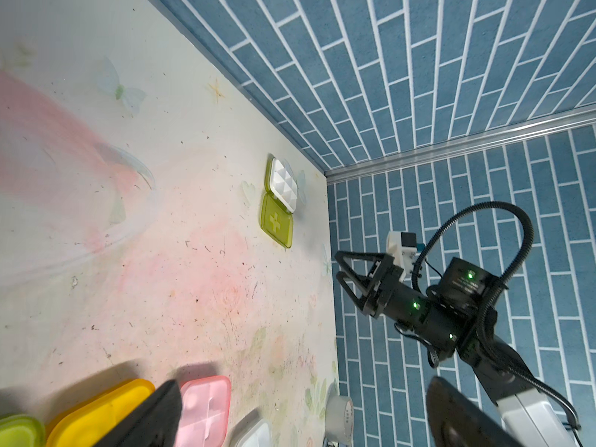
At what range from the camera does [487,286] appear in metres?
0.32

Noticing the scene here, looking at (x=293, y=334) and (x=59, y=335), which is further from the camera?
(x=293, y=334)

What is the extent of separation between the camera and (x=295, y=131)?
61.2cm

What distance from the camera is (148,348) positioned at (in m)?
0.23

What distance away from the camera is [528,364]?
0.54 meters

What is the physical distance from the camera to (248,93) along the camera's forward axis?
45.3 cm

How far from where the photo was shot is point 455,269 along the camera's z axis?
1.105 feet

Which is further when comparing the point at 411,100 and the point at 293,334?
the point at 411,100

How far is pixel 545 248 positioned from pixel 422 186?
1.004ft

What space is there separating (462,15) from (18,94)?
0.49m

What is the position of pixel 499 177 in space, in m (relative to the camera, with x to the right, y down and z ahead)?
(0.515, -0.109, 0.635)

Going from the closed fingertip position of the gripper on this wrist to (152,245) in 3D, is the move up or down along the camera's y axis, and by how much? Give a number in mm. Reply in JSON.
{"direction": "up", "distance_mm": 35}

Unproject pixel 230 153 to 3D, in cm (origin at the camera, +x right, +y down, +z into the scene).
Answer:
(-10.0, -9.5, 37.7)

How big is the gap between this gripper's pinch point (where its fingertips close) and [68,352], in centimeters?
19.6

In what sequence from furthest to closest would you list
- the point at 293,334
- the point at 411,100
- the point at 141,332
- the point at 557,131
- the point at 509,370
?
the point at 557,131, the point at 411,100, the point at 293,334, the point at 509,370, the point at 141,332

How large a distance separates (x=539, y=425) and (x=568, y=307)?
41.4cm

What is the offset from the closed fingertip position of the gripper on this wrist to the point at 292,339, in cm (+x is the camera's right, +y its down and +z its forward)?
(-1.3, 15.4, 38.1)

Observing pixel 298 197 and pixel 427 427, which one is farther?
pixel 427 427

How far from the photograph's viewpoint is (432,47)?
403 mm

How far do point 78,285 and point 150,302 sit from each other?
0.198 feet

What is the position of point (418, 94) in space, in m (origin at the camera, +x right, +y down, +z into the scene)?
(0.239, -0.237, 0.505)

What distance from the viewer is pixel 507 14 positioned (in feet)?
1.17

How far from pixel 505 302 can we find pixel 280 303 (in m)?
0.55

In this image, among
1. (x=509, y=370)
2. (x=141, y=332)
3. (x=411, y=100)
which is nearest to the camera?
(x=141, y=332)

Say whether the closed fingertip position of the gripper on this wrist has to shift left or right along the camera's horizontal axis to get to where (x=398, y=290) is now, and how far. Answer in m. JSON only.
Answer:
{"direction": "right", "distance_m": 0.144}

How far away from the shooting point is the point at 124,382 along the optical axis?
0.21m

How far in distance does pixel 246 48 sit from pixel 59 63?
25.1 centimetres
